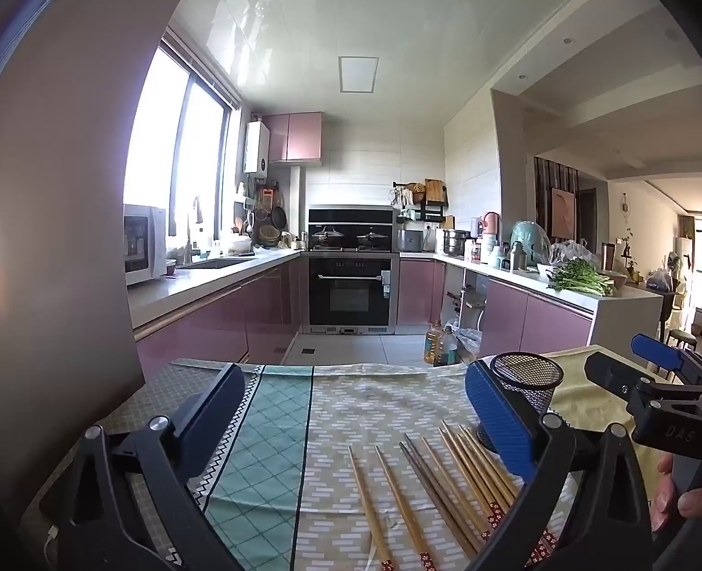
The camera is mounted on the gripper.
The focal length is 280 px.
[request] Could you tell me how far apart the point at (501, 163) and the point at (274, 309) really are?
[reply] 1.89 m
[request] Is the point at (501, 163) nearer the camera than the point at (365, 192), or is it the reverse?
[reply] The point at (501, 163)
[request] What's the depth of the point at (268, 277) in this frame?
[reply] 1.57 m
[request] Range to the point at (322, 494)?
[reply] 0.20 m
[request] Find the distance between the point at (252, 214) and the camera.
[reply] 2.43 m
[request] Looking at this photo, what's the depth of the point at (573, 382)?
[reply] 0.33 m
